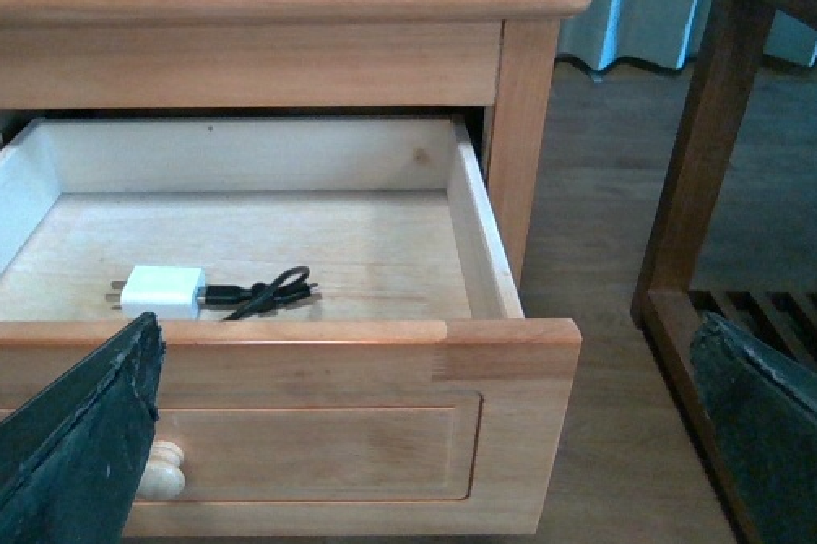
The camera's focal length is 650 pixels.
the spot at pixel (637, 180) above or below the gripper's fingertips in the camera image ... Above
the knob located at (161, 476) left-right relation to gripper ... Left
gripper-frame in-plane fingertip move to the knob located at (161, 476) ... 9.6 centimeters left and 18.2 centimeters down
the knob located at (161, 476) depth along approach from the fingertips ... 10.3 centimeters
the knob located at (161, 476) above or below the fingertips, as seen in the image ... Below
